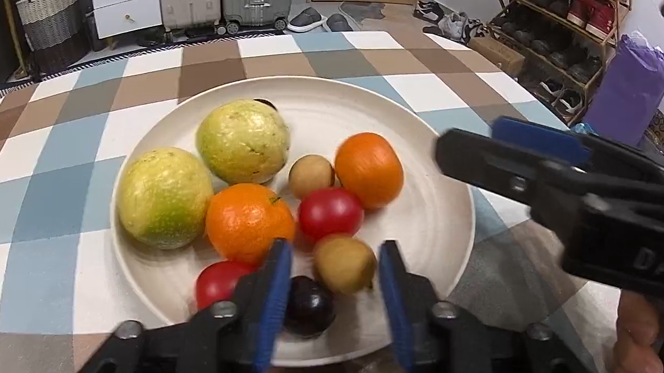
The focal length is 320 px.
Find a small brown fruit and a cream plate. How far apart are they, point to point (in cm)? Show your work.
Small brown fruit: at (344, 263), depth ≈ 13.2 cm
Cream plate: at (432, 216), depth ≈ 20.3 cm
Offset in the image plane ≈ 6.0 cm
Depth offset = 20.3 - 13.2 = 7.1 cm
Distance = √(offset in the image plane² + depth offset²) = √(6.0² + 7.1²) = 9.3 cm
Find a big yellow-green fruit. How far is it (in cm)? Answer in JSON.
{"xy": [164, 192], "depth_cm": 14.4}
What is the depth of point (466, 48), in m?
0.468
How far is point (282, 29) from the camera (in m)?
1.684
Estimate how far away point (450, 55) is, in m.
0.435
